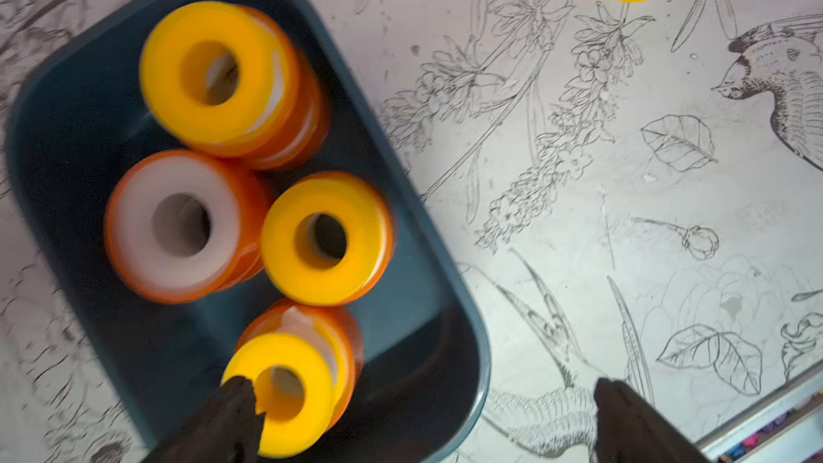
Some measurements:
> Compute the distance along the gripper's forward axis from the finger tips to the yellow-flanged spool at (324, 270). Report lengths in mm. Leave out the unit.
100
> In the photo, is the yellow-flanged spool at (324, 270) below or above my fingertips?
above
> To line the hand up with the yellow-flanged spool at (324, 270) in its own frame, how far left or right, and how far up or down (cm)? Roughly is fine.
5 to the left; 5 down
